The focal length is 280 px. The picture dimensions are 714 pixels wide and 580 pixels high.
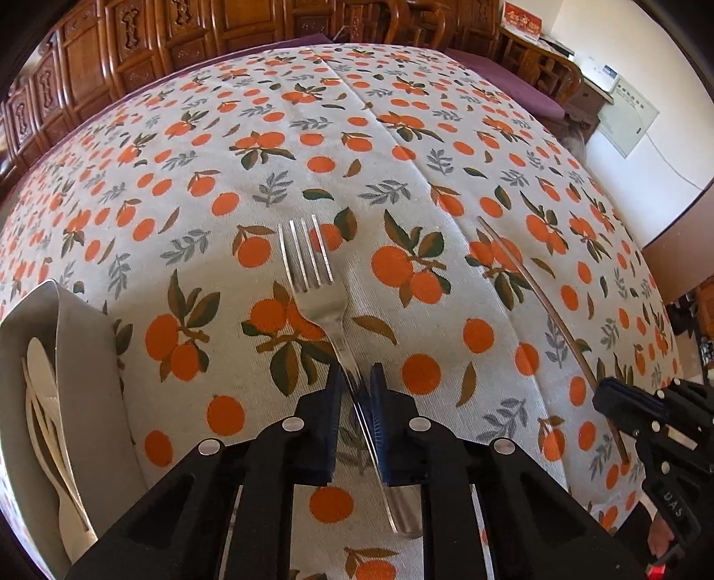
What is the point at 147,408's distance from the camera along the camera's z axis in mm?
111

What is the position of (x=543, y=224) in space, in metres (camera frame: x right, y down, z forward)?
(0.158, -0.067, 0.187)

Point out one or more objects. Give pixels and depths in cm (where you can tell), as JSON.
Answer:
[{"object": "grey utensil holder", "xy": [85, 330]}, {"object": "orange-print tablecloth", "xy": [401, 147], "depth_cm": 20.4}, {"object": "steel fork", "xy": [307, 267], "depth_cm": 15.0}, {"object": "chopstick", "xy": [538, 293], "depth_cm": 16.0}]

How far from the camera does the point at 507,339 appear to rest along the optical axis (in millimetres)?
145

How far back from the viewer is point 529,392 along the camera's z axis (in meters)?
0.13

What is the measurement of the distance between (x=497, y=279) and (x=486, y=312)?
0.03 metres

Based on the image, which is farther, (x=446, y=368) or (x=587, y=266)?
(x=587, y=266)

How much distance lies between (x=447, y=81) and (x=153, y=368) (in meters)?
0.48

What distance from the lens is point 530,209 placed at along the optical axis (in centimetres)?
19.3

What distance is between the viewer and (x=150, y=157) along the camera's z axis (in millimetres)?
187

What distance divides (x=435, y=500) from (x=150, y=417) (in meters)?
0.14

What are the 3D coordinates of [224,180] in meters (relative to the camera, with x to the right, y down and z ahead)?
(-0.100, -0.093, 0.175)

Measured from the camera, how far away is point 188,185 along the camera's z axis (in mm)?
172

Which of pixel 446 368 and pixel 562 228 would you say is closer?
pixel 446 368

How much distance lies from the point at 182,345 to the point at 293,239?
89mm

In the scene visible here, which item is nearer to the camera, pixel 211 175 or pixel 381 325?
pixel 381 325

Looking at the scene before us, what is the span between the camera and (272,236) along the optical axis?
0.16m

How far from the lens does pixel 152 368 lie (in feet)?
0.39
